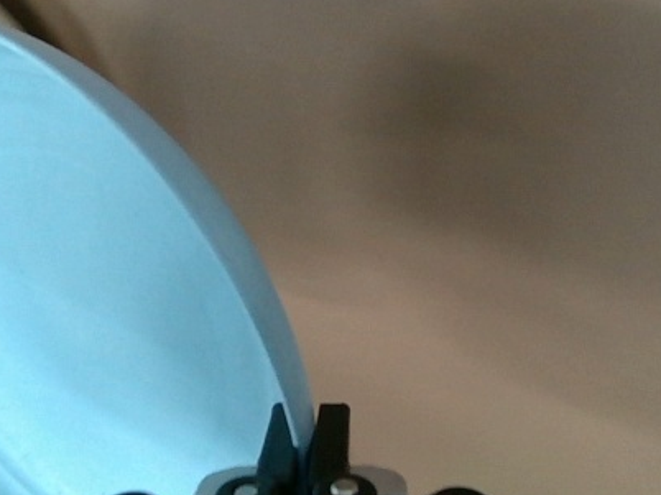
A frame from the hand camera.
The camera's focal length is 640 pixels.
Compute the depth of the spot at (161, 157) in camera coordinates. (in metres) 0.142 m
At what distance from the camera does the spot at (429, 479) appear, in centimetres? 44.4 cm
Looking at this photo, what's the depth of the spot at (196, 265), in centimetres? 18.1 cm
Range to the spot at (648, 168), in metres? 0.248 m
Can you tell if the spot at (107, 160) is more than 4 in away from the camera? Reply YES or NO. YES
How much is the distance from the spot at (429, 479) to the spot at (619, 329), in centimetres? 20.0 cm
